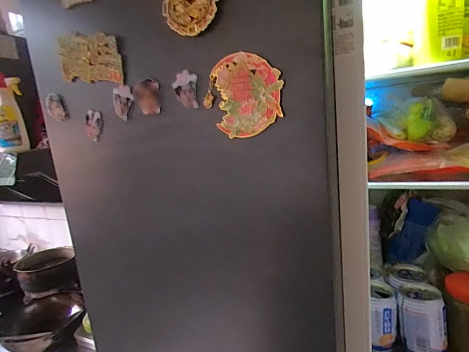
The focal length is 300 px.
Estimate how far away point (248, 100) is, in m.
0.287
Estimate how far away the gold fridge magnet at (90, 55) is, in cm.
37.2
